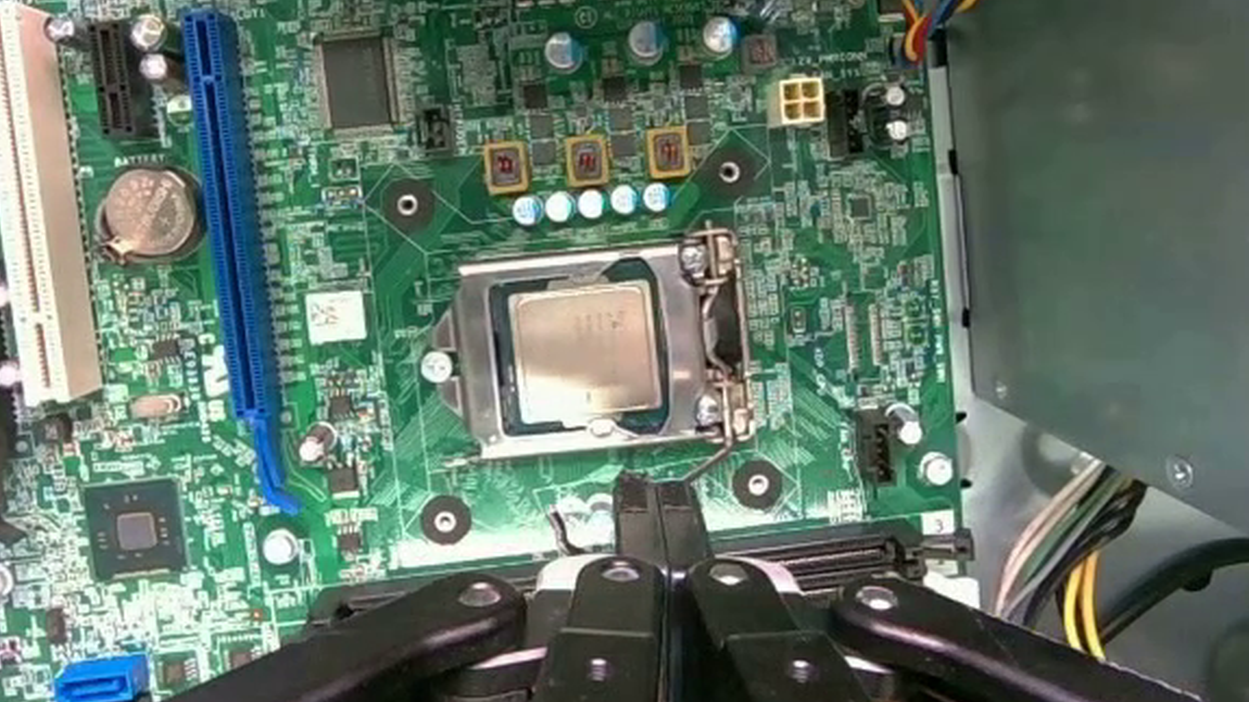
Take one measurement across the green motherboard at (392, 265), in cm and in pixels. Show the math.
Real size ~ 19.9 cm
Edges: (90, 289), (937, 223)
Apparent size = sqrt((937 - 90)**2 + (289 - 223)**2) = 850 px
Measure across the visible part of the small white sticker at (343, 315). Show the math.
Real size ~ 1.3 cm
Edges: (309, 319), (363, 314)
Apparent size = sqrt((363 - 309)**2 + (319 - 314)**2) = 54 px
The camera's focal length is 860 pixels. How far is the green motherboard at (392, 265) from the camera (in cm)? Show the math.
Depth = focal length * real size / apparent size = 860 * 19.9 / 850 = 20.1 cm
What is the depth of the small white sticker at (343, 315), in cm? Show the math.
Depth = focal length * real size / apparent size = 860 * 1.3 / 54 = 20.7 cm
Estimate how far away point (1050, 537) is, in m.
0.20
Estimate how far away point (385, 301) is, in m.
0.20
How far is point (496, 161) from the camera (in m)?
0.19
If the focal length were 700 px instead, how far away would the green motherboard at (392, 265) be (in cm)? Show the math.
Depth = focal length * real size / apparent size = 700 * 19.9 / 850 = 16.4 cm
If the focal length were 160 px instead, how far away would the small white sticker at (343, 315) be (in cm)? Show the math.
Depth = focal length * real size / apparent size = 160 * 1.3 / 54 = 3.9 cm
